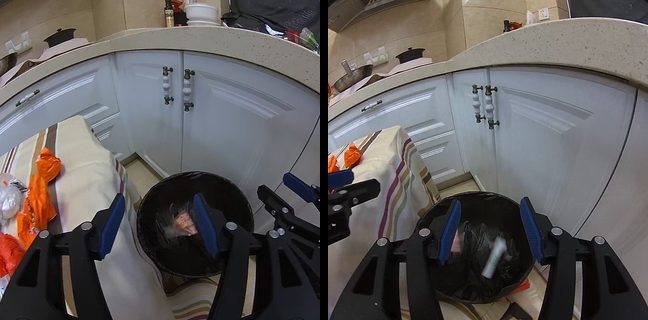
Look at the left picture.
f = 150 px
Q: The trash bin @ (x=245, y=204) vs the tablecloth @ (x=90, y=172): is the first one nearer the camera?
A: No
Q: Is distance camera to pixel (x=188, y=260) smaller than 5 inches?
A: No
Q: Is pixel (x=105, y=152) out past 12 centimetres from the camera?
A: Yes
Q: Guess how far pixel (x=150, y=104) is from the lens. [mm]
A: 548 millimetres
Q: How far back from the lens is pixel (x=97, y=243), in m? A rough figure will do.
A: 0.07 metres
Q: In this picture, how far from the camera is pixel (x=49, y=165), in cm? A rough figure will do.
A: 17 centimetres
